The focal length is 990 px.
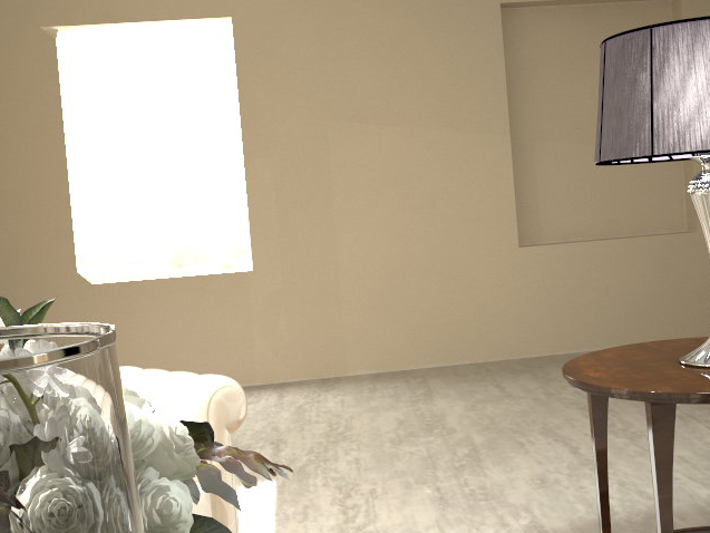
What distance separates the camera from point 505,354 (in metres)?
5.38

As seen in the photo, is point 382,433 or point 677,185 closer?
point 382,433

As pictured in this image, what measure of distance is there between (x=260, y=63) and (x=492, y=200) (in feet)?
4.72

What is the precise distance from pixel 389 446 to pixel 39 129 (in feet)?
8.77

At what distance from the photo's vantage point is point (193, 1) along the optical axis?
519 cm

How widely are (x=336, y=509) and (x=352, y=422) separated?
1.19 metres

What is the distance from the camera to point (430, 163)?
5307 mm

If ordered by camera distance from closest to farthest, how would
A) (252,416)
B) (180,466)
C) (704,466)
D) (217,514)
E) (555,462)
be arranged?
(180,466), (217,514), (704,466), (555,462), (252,416)

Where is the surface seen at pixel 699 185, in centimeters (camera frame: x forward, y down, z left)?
(197, -16, -70)

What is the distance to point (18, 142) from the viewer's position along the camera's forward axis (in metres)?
5.18

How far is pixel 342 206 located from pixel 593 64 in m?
1.65

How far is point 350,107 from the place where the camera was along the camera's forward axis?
17.3 feet

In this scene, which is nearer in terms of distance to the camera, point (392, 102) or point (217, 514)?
point (217, 514)

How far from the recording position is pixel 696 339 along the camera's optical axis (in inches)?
91.1

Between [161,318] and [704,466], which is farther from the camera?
[161,318]

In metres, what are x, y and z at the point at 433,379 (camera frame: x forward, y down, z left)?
(4.98, 0.57, -0.40)

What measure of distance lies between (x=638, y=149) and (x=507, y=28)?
3760 mm

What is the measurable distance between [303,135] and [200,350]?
4.13 feet

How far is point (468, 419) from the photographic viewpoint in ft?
13.1

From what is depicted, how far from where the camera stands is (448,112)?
5298 millimetres

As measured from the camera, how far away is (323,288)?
5308 mm

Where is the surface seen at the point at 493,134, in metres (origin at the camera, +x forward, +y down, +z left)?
(5.32, -0.72, -0.75)

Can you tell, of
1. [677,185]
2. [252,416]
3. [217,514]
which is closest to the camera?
[217,514]
